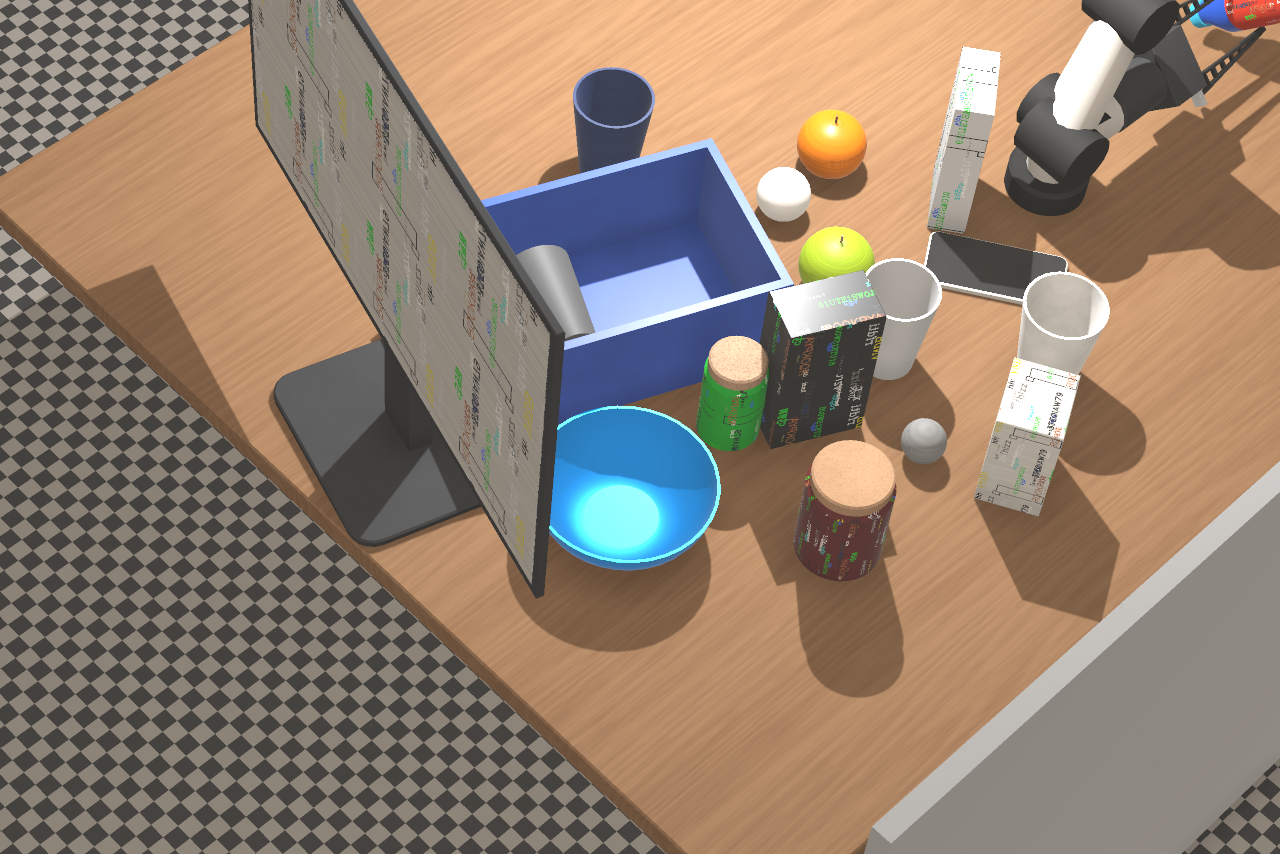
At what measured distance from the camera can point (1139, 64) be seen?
9.570 ft

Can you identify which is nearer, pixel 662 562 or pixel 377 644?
pixel 662 562

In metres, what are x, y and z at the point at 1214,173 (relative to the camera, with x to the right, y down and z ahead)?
(0.617, -0.272, 3.008)

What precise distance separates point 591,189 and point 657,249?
12.4 cm

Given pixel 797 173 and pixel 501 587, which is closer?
pixel 501 587

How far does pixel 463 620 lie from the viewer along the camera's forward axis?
2.610m

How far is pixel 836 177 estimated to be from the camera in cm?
294.0

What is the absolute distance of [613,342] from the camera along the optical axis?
267.7cm

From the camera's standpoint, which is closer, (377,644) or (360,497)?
(360,497)

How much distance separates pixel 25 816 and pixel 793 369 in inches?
43.02

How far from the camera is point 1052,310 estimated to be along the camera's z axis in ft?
9.189

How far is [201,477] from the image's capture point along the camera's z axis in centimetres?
343.8

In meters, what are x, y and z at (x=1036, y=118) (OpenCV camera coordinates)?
(0.404, -0.315, 2.855)

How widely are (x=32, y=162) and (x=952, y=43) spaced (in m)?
1.005

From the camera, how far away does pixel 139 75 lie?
3818mm

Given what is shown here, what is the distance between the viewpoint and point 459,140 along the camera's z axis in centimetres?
295.9

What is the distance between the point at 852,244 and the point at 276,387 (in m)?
0.594

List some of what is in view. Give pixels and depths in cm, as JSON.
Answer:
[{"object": "monitor", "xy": [417, 296], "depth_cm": 245.5}, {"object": "jar", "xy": [732, 393], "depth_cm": 266.7}]
